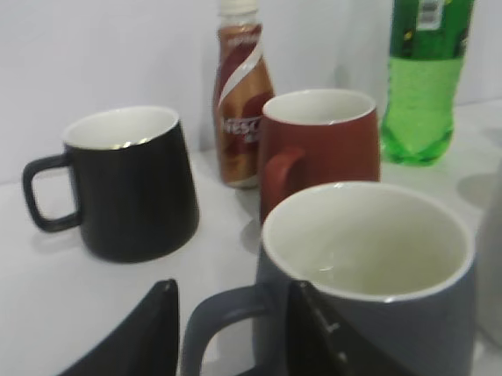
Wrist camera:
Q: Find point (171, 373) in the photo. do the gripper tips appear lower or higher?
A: Higher
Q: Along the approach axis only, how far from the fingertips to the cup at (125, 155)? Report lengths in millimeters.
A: Around 158 millimeters
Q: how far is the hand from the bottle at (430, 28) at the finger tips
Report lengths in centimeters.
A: Around 30.9 centimeters
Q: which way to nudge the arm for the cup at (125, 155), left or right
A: Left
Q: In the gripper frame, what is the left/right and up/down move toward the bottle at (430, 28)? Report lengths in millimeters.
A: Right by 156 millimeters / up by 73 millimeters
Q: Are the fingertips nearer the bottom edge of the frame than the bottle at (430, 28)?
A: Yes
